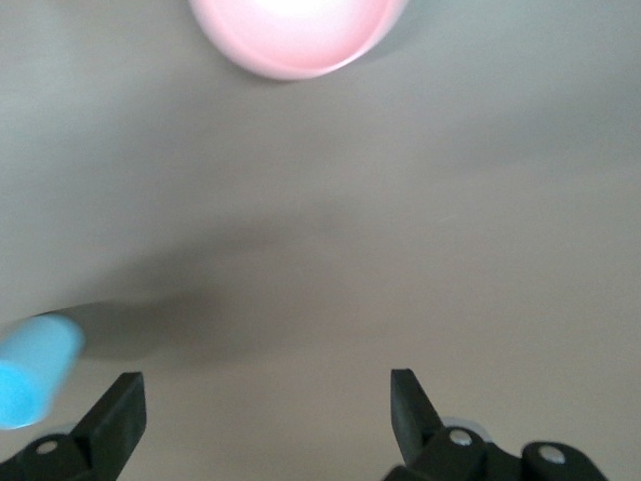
Question: What's the forward offset of the small light-blue plastic tumbler at <5, 389> from the fingertips along the tool axis? Report lengths in millimeters.
Answer: 187 millimetres

Question: Project the fingertip-to-pink bowl at <291, 21> vector onto the approach axis: how long is it? Report lengths in millimeters.
Answer: 163 millimetres

Question: To grab the small light-blue plastic tumbler at <5, 389>, do I steer left or right?
Answer: left

